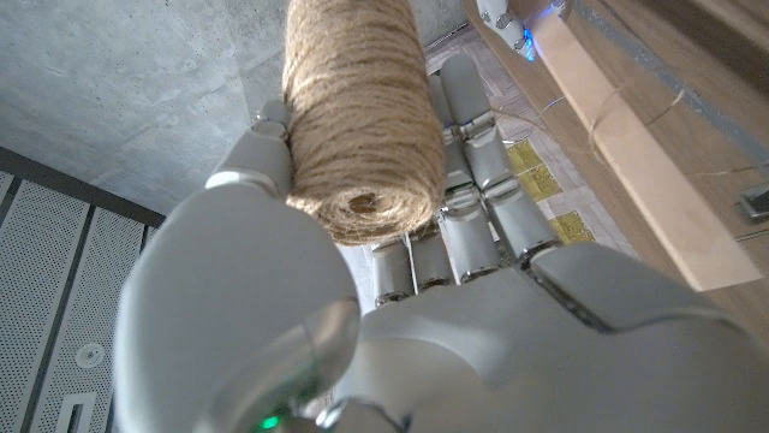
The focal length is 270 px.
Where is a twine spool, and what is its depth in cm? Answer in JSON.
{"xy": [364, 128], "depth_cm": 8.4}
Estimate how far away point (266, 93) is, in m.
0.960
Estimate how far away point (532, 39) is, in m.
0.292
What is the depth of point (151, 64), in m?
0.800
